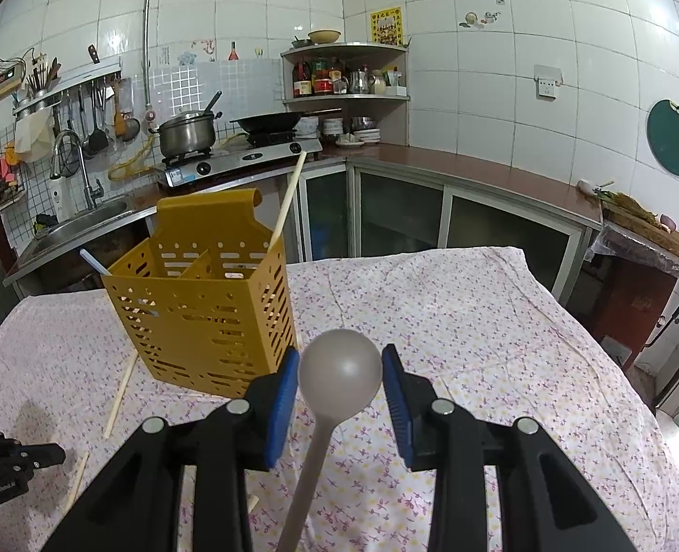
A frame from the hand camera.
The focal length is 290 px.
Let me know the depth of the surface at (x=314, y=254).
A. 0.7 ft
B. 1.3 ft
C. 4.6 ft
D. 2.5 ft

C. 4.6 ft

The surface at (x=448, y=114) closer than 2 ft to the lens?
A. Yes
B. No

B. No

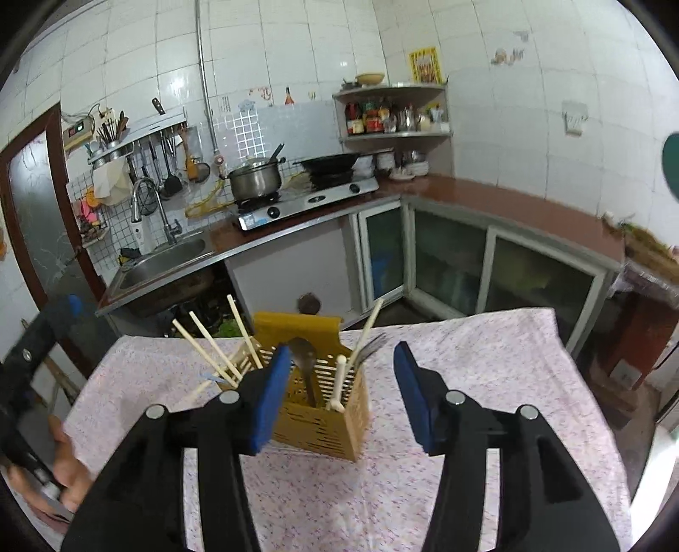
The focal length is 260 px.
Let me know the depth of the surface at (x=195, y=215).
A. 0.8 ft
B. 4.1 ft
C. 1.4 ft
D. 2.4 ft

B. 4.1 ft

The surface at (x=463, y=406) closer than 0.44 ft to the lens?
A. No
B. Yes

B. Yes

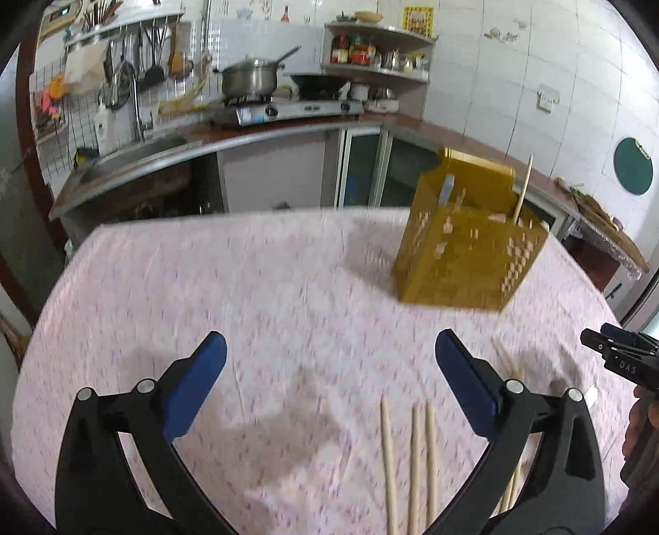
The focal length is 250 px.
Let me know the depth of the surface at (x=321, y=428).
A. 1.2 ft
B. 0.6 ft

B. 0.6 ft

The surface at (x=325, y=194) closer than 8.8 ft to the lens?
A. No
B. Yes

B. Yes

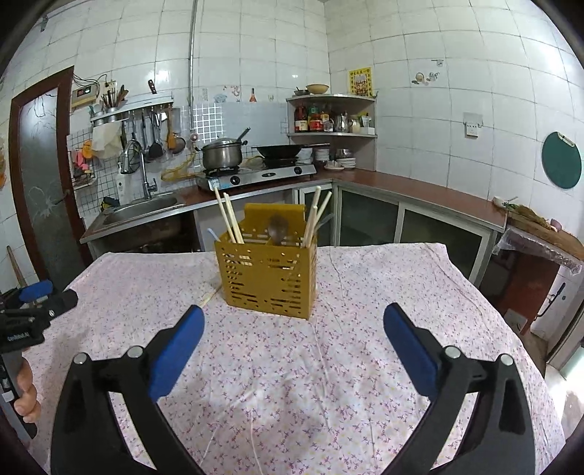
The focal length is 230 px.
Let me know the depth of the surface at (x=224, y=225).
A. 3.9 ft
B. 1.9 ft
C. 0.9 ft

A. 3.9 ft

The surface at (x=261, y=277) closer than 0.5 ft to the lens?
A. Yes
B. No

B. No

